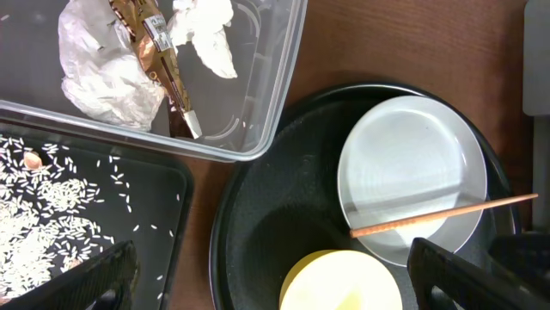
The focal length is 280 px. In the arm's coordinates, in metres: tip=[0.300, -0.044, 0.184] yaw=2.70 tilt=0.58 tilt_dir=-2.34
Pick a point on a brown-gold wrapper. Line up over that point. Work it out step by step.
Brown-gold wrapper: pixel (159, 52)
Where the gripper would land: (235, 205)
Offset right in the image ≈ -0.070 m
Offset up in the image ≈ 0.134 m
Image right, in the arm's axes = (cos(yaw), sin(yaw)) = (cos(2.70), sin(2.70)) = (-0.904, 0.427)
Image up, in the arm's axes = (-sin(yaw), cos(yaw)) = (-0.427, -0.904)
Move = offset right × image right + offset up × image up = -0.070 × (-0.904, 0.427) + 0.134 × (-0.427, -0.904) = (0.006, -0.151) m
Target = tip + move = (0.300, -0.044) + (0.006, -0.151) = (0.306, -0.195) m
Length of the move = √(0.006² + (-0.151)²) = 0.151 m
Already lined up (within 0.02 m)? 0.151 ≥ 0.02, so no
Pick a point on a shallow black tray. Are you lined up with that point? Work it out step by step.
Shallow black tray: pixel (164, 198)
Where the gripper would land: (235, 205)
Offset right in the image ≈ -0.069 m
Offset up in the image ≈ 0.007 m
Image right, in the arm's axes = (cos(yaw), sin(yaw)) = (cos(2.70), sin(2.70)) = (-0.904, 0.427)
Image up, in the arm's axes = (-sin(yaw), cos(yaw)) = (-0.427, -0.904)
Move = offset right × image right + offset up × image up = -0.069 × (-0.904, 0.427) + 0.007 × (-0.427, -0.904) = (0.059, -0.036) m
Target = tip + move = (0.300, -0.044) + (0.059, -0.036) = (0.359, -0.080) m
Length of the move = √(0.059² + (-0.036)²) = 0.069 m
Lined up (within 0.02 m)? 0.069 ≥ 0.02, so no
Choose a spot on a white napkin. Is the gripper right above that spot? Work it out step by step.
White napkin: pixel (207, 35)
Where the gripper would land: (235, 205)
Offset right in the image ≈ -0.031 m
Offset up in the image ≈ 0.160 m
Image right, in the arm's axes = (cos(yaw), sin(yaw)) = (cos(2.70), sin(2.70)) = (-0.904, 0.427)
Image up, in the arm's axes = (-sin(yaw), cos(yaw)) = (-0.427, -0.904)
Move = offset right × image right + offset up × image up = -0.031 × (-0.904, 0.427) + 0.160 × (-0.427, -0.904) = (-0.040, -0.158) m
Target = tip + move = (0.300, -0.044) + (-0.040, -0.158) = (0.260, -0.202) m
Length of the move = √((-0.040)² + (-0.158)²) = 0.163 m
Lined up (within 0.02 m)? 0.163 ≥ 0.02, so no
